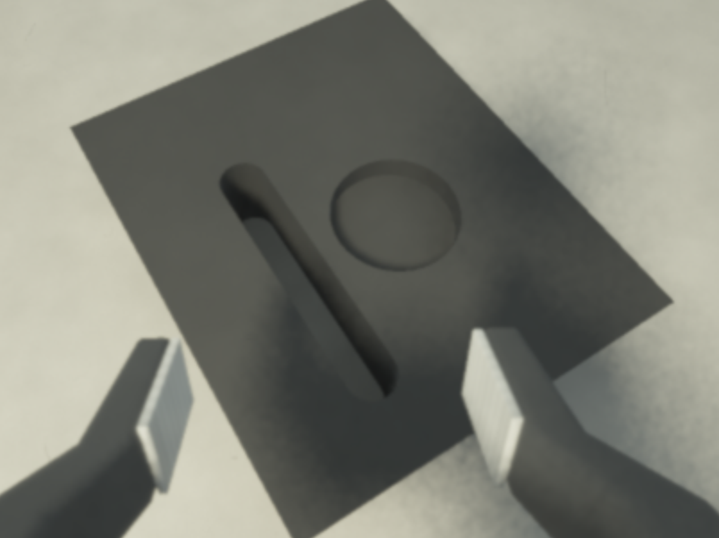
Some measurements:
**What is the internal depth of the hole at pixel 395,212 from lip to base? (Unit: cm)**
1 cm.

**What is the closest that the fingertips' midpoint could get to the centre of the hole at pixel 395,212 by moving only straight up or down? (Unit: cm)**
8 cm.

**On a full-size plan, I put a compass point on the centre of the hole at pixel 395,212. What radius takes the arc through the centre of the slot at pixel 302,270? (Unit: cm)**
4 cm.

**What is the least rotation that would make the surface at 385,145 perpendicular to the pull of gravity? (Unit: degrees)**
0°.

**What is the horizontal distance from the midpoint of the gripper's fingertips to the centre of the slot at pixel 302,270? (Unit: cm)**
5 cm.

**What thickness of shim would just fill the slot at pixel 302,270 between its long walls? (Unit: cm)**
2 cm.

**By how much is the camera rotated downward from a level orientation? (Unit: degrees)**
62°.

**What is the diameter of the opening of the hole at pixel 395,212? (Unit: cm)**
5 cm.

